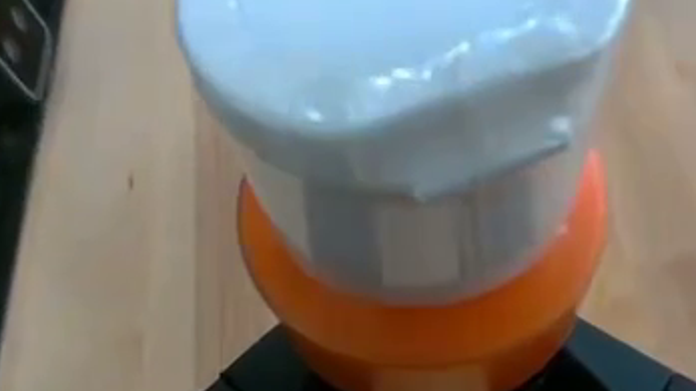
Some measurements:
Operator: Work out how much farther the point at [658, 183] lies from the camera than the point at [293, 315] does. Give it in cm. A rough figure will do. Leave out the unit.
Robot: 19
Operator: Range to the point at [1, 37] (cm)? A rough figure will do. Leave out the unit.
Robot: 27
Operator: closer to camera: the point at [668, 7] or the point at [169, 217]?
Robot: point at [169, 217]
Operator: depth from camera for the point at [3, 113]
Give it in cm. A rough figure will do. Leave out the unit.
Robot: 28
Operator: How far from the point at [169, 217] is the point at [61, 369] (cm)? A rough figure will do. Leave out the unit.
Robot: 7
